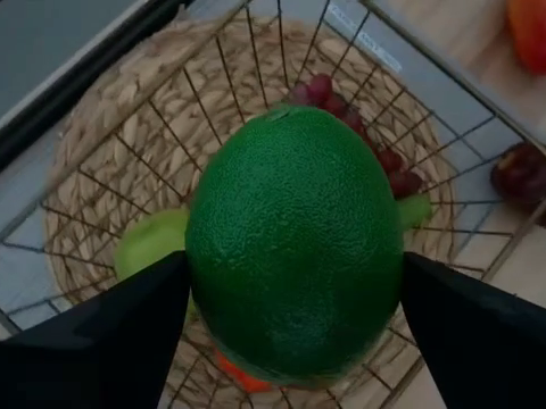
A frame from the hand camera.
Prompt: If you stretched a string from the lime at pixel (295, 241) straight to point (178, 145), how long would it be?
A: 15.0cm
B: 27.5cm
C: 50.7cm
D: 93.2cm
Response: B

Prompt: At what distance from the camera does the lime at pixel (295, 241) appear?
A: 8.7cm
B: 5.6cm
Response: A

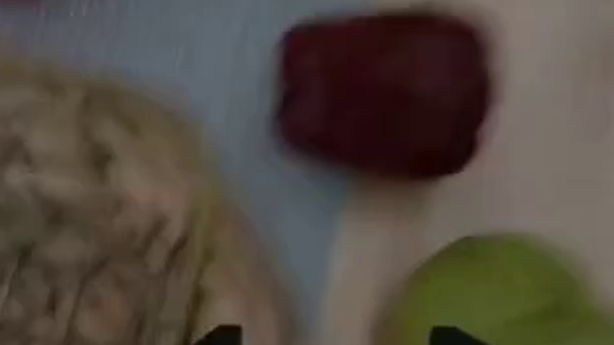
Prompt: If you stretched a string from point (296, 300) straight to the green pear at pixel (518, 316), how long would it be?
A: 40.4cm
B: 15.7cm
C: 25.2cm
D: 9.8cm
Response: D

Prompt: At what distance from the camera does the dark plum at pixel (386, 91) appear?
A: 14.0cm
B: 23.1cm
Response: B

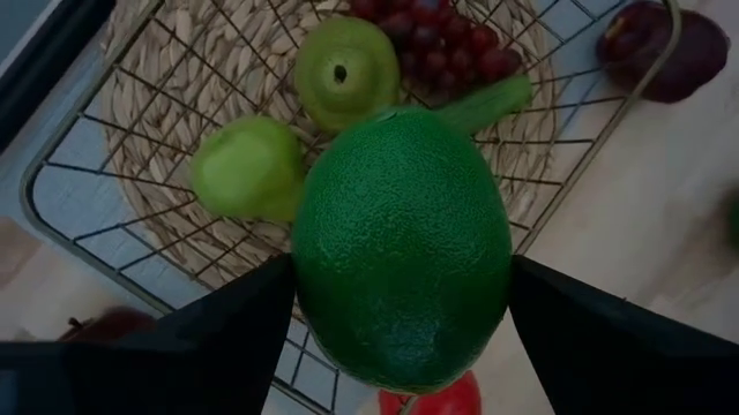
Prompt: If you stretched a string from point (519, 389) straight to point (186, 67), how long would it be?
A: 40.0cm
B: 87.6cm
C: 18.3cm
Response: A

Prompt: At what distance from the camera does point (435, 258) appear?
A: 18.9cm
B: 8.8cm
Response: B

